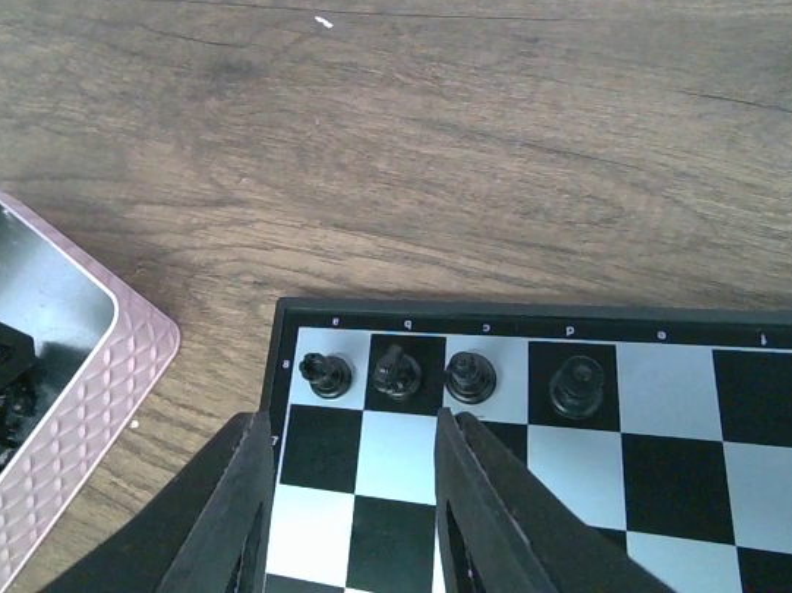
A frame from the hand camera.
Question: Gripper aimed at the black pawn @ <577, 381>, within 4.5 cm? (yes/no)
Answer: no

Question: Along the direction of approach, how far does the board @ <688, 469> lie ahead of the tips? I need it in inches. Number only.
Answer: 2.8

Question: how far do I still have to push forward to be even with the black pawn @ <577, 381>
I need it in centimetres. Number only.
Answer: 9.4

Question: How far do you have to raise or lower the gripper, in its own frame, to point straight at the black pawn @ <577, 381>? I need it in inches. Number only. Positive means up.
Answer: -2.4

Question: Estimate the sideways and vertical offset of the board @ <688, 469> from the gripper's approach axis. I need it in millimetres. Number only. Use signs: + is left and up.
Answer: -115, -79

